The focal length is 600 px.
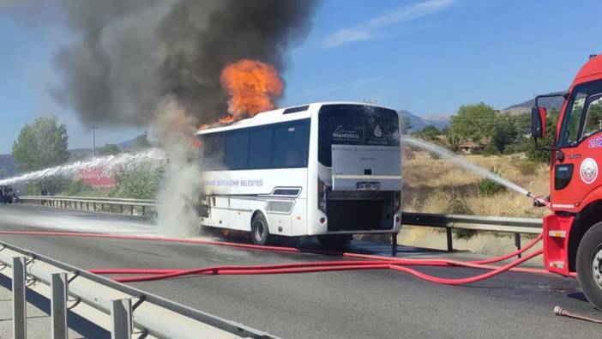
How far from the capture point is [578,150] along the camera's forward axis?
21.8 feet

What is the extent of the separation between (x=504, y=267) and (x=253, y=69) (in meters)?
12.3

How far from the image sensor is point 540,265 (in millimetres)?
10422

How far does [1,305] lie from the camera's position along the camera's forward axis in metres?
7.31

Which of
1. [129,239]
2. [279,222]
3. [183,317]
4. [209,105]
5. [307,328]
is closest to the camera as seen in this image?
[183,317]

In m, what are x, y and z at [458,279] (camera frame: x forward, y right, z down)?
(8.79, 2.31, 1.61)

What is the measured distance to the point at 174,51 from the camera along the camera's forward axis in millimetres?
20000

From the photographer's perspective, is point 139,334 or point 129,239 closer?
point 139,334

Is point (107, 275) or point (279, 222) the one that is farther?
point (279, 222)

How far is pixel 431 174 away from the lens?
100.0ft

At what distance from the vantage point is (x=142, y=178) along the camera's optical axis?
2861cm

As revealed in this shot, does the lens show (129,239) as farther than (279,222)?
Yes

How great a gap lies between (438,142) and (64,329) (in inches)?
1858

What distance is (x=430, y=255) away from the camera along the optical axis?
12.0 m

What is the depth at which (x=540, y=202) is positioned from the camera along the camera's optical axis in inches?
295

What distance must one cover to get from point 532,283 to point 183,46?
48.5 feet

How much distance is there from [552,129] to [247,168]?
702 cm

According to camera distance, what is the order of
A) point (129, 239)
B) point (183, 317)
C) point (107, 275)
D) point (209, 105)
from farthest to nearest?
point (209, 105) → point (129, 239) → point (107, 275) → point (183, 317)

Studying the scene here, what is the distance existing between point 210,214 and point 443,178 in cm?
1605

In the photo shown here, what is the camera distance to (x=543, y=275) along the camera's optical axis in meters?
9.01

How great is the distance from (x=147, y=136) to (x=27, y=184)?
49628 millimetres

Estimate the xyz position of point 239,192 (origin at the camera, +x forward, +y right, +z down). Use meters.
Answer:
(14.25, -1.46, 0.55)

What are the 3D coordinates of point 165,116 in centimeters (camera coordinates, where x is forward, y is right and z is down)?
(1770, -401, -157)
